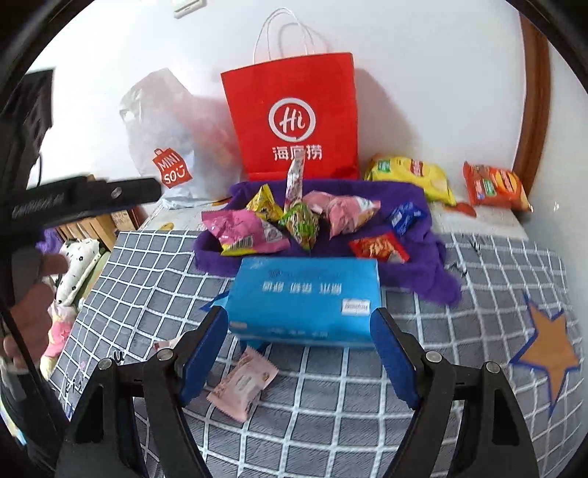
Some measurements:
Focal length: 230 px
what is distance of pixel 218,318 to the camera Close to 9.9 cm.
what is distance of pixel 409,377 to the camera Close to 6.5 cm.
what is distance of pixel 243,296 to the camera Close to 22.1 cm.
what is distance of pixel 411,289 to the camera Close to 25.8 cm.
